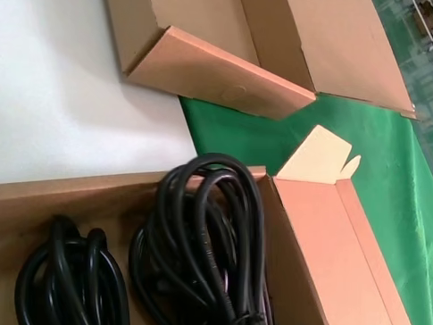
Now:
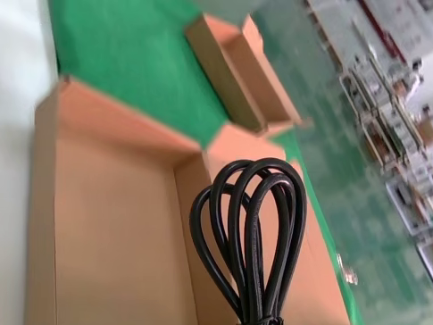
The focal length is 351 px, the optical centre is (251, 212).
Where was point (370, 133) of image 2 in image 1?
[418, 2]
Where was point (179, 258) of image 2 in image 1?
[241, 28]
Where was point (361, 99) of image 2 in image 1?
out of view
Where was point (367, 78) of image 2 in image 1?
out of view
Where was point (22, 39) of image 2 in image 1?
out of view
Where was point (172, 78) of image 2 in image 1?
out of view
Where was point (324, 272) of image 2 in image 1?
[389, 62]
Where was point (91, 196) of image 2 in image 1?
out of view
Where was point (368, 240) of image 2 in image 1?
[413, 122]
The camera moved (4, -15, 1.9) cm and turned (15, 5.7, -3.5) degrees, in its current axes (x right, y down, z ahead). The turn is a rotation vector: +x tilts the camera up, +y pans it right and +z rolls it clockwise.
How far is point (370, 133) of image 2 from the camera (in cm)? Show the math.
Same point in image 1: (418, 2)
Lens distortion: small
With the camera's turn undone = (418, 2) rotated by (-15, -5.7, 3.5) degrees = (370, 125)
Shift in y = 125 - 133 = -8 px, too small to triangulate
Depth ≈ 549.7 cm
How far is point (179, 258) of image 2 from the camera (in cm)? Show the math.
Same point in image 1: (241, 28)
Lens distortion: small
With the camera's turn undone = (241, 28) rotated by (-15, -5.7, 3.5) degrees = (216, 131)
Shift in y = 131 - 258 = -127 px
Pixels from centre = 131 - 212 = -81 px
Depth = (focal length · move down - pixels from centre · move ahead) / shift = (351 · (-15) - (-81) · 1.9) / (-127) = (-5265 - (-153.9)) / (-127) = -5111.1 / (-127) = 40.2 cm
